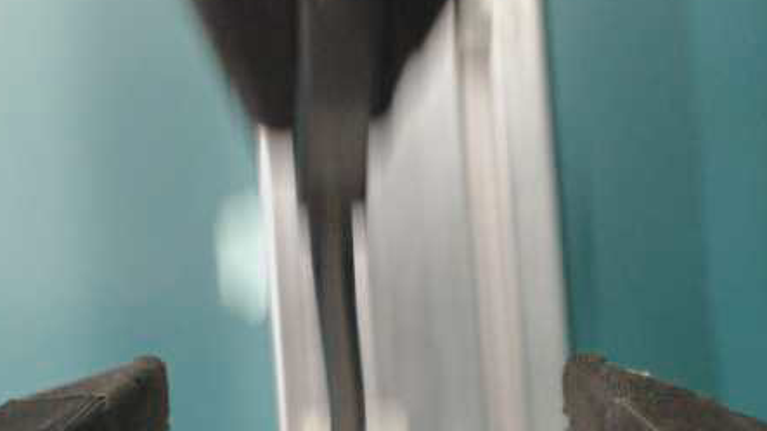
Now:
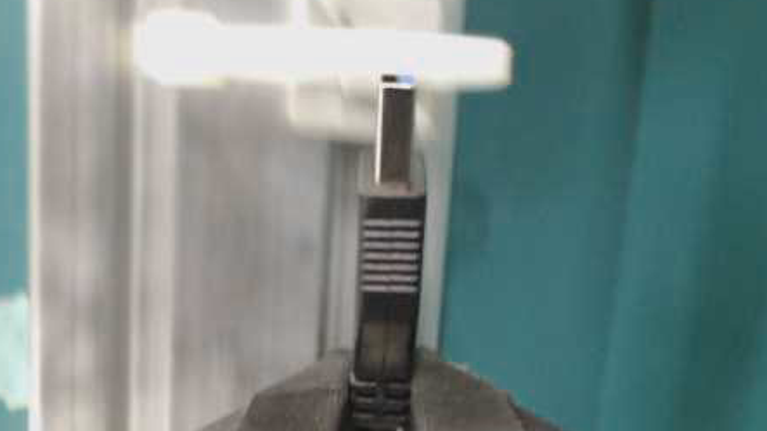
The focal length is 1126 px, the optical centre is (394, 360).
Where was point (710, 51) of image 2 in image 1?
[726, 65]
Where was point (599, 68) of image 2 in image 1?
[647, 87]
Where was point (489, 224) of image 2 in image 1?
[591, 201]
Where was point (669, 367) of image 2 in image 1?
[760, 294]
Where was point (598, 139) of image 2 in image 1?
[658, 134]
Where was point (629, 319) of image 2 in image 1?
[717, 260]
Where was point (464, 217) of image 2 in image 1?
[572, 198]
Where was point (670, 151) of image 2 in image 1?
[716, 136]
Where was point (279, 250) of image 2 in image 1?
[438, 191]
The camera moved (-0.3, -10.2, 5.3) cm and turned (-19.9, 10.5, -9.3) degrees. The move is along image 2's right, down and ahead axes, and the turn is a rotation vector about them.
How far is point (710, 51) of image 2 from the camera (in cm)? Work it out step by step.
Same point in image 1: (726, 65)
Lens distortion: small
With the camera's turn undone = (726, 65) rotated by (19.9, -10.5, 9.3) degrees = (626, -337)
Parallax in y = -337 − 51 = -388 px
Pixels from centre = -337 − 360 = -697 px
Depth = (focal length × move down − pixels from centre × move ahead) / parallax = (1126 × (-10.2) − (-697) × 5.3) / (-388) = (-11485.2 − (-3694.1)) / (-388) = -7791.1 / (-388) = 20.1 cm
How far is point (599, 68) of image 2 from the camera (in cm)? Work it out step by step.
Same point in image 1: (647, 87)
Lens distortion: small
With the camera's turn undone = (647, 87) rotated by (19.9, -10.5, 9.3) degrees = (538, -332)
Parallax in y = -332 − 68 = -400 px
Pixels from centre = -332 − 360 = -692 px
Depth = (focal length × move down − pixels from centre × move ahead) / parallax = (1126 × (-10.2) − (-692) × 5.3) / (-400) = (-11485.2 − (-3667.6)) / (-400) = -7817.6 / (-400) = 19.5 cm
